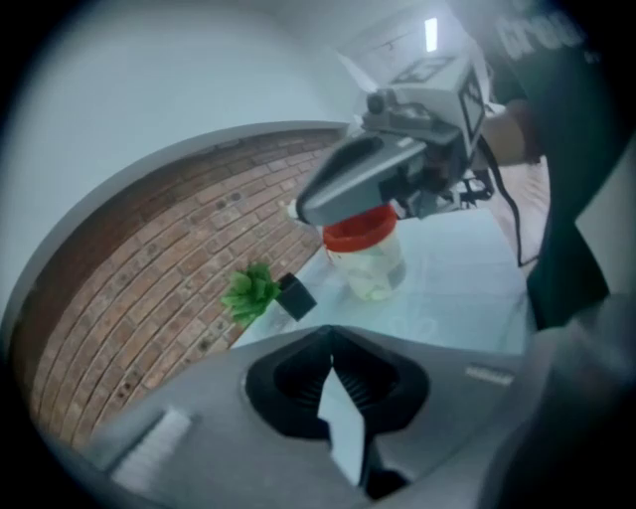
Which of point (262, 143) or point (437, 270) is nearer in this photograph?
point (437, 270)

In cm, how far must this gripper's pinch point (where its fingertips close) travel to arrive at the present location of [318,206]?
8.6

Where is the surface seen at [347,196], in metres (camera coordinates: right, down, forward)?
(0.016, -0.037, 0.097)

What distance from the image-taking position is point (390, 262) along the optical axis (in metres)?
0.331

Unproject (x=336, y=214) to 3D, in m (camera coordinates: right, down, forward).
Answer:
(0.009, -0.027, 0.105)

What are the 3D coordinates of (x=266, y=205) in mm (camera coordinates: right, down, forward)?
(-269, -218, 659)

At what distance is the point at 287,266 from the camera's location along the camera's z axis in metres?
0.725

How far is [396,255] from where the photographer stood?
335 mm

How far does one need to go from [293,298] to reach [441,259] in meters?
0.457

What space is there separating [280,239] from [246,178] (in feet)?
1.054

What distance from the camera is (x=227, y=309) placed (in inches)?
19.59

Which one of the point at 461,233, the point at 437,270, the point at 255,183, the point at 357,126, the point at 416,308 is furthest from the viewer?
the point at 357,126

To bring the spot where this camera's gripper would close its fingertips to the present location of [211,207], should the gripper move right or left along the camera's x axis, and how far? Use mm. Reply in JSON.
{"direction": "left", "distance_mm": 440}

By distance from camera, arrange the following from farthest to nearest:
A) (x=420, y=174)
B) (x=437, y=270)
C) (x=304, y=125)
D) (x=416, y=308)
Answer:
(x=304, y=125), (x=437, y=270), (x=416, y=308), (x=420, y=174)

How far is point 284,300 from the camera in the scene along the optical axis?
16.71 inches

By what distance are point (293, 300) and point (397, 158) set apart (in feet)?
1.441

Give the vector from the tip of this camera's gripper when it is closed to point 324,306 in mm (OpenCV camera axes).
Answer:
(-7, 125, 357)

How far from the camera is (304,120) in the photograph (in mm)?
674

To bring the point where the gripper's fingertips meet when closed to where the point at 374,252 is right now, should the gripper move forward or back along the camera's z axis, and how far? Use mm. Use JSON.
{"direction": "forward", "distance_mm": 200}

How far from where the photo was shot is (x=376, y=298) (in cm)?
38.5

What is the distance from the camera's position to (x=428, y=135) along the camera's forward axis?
2.88 inches

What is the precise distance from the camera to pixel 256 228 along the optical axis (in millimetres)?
618

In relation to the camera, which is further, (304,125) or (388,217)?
(304,125)

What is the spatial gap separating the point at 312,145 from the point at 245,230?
2.484 feet

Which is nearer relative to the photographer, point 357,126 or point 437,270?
point 437,270

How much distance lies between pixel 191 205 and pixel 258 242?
306 mm

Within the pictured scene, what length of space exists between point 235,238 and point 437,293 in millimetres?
692
